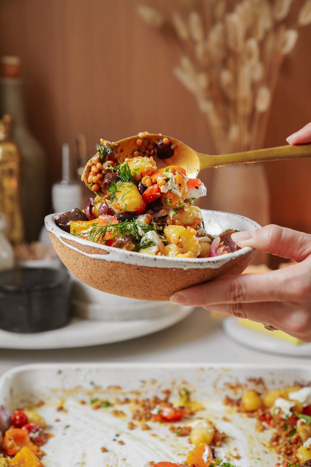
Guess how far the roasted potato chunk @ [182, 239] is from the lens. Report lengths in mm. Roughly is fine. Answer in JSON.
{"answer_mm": 496}

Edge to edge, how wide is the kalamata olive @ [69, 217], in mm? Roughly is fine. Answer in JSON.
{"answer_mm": 16}

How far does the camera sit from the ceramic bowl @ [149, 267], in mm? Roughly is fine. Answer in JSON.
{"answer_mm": 464}

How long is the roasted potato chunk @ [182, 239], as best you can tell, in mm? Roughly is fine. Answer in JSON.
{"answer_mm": 30}

